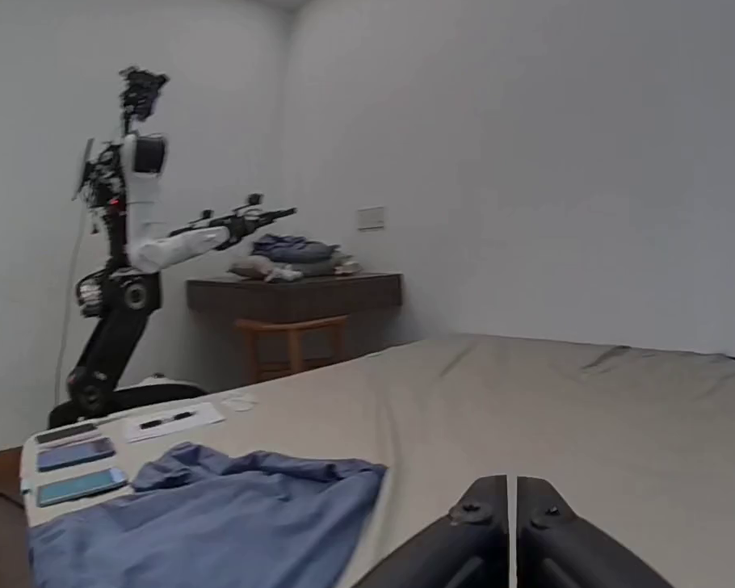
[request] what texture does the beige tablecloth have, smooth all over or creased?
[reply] Creased in places
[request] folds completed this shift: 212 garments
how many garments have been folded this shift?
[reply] 212 garments have been folded this shift.
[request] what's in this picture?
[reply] A gripper over a cloth-covered table with a blue garment and some phones on it, and a black and white robot standing by a desk in the background.
[request] As seen in the photo, which lies farther from the camera: the spot at pixel [502, 343] or the shirt seen at [205, 539]?
[reply] The spot at pixel [502, 343].
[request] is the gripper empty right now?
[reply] Yes, there's nothing between its fingers.
